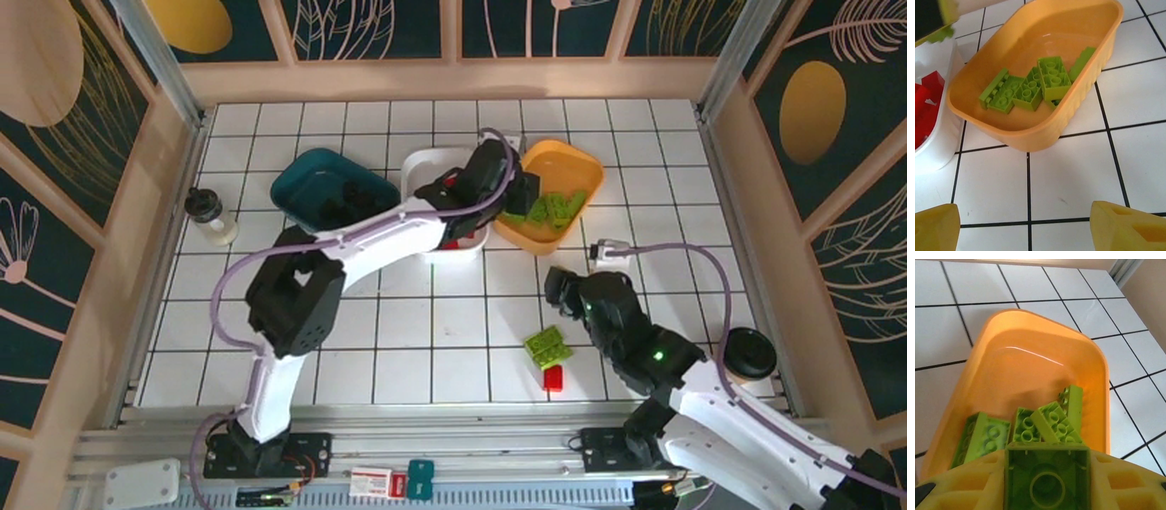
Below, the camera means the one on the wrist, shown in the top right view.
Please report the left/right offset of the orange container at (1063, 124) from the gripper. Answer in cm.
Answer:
4.9 centimeters to the right
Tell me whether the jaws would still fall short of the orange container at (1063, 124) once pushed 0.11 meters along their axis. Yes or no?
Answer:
yes
